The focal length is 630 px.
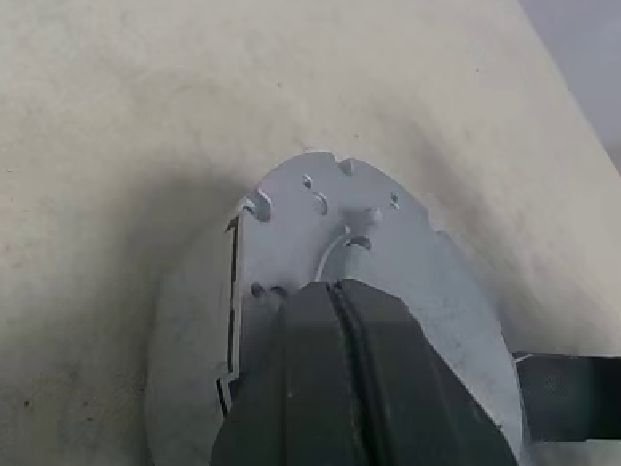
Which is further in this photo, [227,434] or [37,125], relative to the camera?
[37,125]

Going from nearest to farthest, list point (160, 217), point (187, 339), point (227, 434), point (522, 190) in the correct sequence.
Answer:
point (227, 434) < point (187, 339) < point (160, 217) < point (522, 190)

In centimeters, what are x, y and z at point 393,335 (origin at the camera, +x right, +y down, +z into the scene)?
(1.0, 1.2, 7.6)

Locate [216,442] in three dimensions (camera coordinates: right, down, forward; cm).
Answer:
(-1.0, 2.1, 6.3)

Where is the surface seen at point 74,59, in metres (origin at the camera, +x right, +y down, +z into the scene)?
(-0.055, -0.040, 0.143)

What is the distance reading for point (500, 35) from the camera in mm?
466

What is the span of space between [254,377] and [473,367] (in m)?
0.078

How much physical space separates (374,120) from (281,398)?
18.8 centimetres

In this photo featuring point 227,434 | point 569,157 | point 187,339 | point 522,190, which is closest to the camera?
point 227,434

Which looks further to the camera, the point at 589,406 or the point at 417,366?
the point at 589,406

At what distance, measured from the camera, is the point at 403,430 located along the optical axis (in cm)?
6.4

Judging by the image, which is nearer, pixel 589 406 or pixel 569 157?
pixel 589 406

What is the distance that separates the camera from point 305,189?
0.126m

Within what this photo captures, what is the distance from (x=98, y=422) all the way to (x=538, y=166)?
32.8cm

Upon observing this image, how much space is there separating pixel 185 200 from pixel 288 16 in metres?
0.110

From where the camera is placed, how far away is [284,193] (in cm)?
12.1

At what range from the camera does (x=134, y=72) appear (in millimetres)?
156

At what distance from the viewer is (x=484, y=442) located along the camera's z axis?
65 mm

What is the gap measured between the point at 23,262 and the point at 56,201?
1.6 cm

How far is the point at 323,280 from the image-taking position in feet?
0.378

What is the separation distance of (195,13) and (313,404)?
15.2cm

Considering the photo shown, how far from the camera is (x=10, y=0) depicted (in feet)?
0.451

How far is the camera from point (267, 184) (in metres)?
0.119
